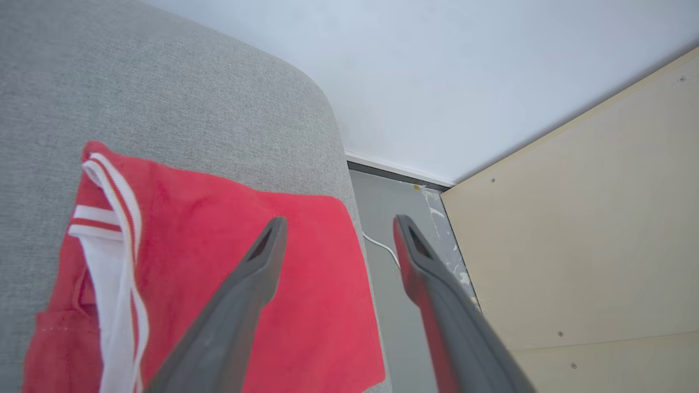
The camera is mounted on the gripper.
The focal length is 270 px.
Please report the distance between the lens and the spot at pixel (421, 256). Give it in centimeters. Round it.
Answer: I'd say 9cm.
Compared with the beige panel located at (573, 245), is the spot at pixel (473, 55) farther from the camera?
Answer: Nope.
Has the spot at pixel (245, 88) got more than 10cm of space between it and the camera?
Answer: Yep.
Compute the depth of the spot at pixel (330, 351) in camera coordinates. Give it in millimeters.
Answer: 182mm from the camera.
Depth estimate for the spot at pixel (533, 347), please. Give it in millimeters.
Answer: Roughly 718mm from the viewpoint.
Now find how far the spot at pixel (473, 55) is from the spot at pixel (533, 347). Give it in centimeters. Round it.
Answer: ~75cm
